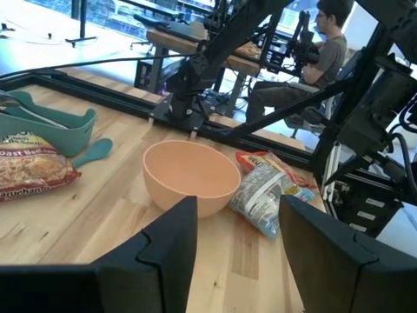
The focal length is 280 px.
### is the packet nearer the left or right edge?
Left.

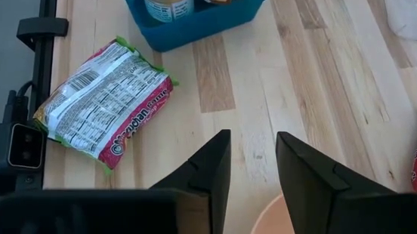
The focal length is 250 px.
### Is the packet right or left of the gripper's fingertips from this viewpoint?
Left.

